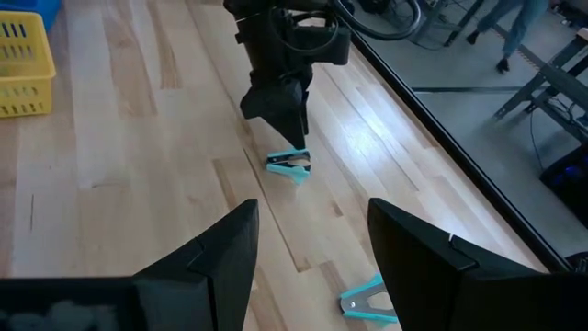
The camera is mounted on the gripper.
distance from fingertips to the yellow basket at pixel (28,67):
41.9 centimetres.
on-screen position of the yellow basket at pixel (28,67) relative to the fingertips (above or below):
Above.
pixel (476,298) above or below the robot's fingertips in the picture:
Below.
